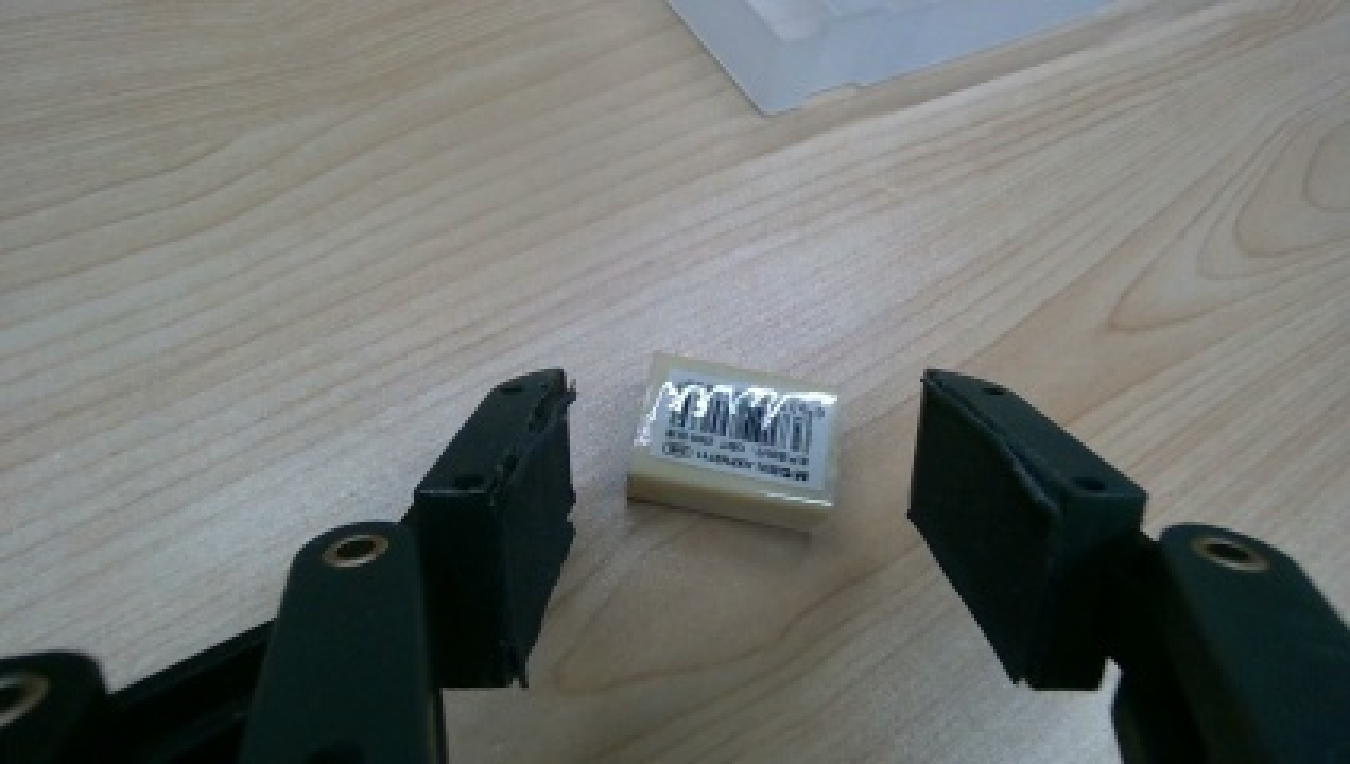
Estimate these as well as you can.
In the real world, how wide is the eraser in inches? 1.2
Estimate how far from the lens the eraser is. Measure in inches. 4.3
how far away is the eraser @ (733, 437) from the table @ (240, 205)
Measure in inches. 4.3
